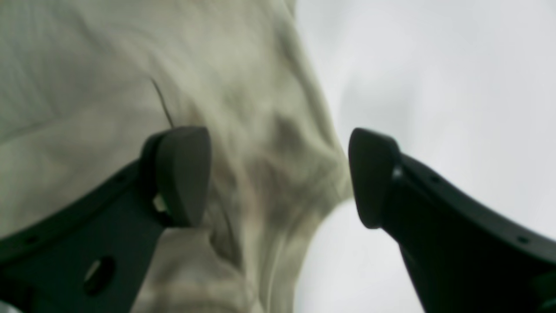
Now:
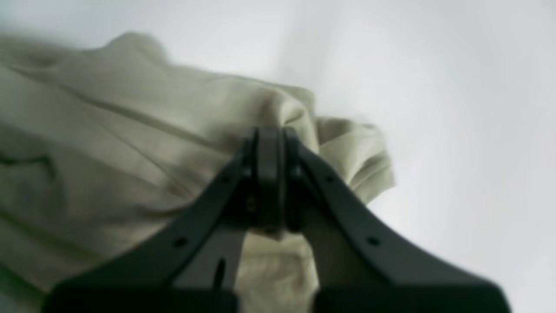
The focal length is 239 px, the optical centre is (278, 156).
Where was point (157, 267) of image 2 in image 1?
on the gripper
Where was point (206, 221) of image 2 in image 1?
on the gripper
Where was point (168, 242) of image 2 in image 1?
on the gripper
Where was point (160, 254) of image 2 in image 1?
on the gripper
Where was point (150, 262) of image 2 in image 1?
on the gripper
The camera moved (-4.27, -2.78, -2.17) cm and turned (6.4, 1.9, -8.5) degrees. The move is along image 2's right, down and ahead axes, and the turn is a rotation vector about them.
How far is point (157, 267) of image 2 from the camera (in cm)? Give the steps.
Match in image 1: it moves with the camera, so can't triangulate
Estimated depth ≈ 5.1 cm
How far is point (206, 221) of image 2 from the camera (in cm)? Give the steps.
Match in image 1: it moves with the camera, so can't triangulate
Estimated depth ≈ 6.5 cm
